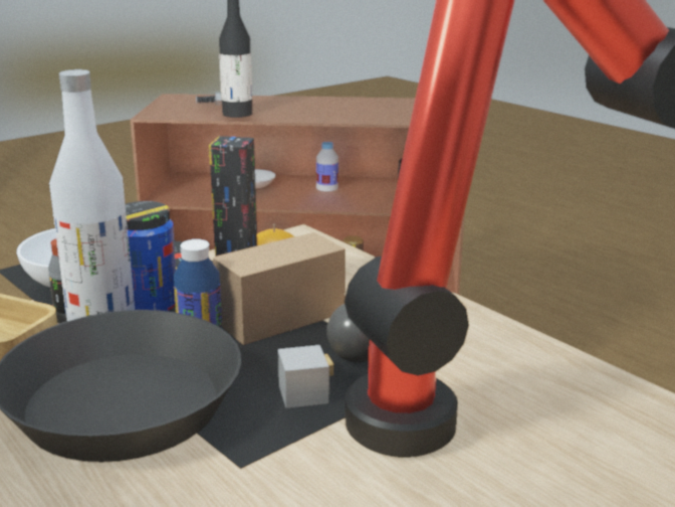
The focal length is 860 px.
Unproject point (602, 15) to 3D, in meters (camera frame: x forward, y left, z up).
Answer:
(0.699, -0.213, 0.191)

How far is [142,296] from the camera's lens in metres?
1.006

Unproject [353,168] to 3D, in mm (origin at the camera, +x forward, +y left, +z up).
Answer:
(2379, -43, 235)

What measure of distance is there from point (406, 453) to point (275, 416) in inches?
5.45

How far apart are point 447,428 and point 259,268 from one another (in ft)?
0.951

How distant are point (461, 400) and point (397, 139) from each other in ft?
5.061

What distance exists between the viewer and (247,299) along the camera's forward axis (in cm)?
94.4

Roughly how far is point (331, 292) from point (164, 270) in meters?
0.200

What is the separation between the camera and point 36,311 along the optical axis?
0.987 metres

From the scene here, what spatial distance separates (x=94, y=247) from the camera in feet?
2.966

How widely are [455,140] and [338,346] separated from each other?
0.976ft

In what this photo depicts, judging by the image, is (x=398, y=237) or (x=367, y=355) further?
(x=367, y=355)

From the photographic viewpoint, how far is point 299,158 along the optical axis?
238.0 cm

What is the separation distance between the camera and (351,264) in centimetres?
118.1

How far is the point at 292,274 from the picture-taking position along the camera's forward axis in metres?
0.970

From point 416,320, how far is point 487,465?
0.505 ft

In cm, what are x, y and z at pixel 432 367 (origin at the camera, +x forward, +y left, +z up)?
(75.0, -8.3, -9.9)

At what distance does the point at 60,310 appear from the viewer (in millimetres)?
996

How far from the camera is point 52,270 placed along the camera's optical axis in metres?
0.979
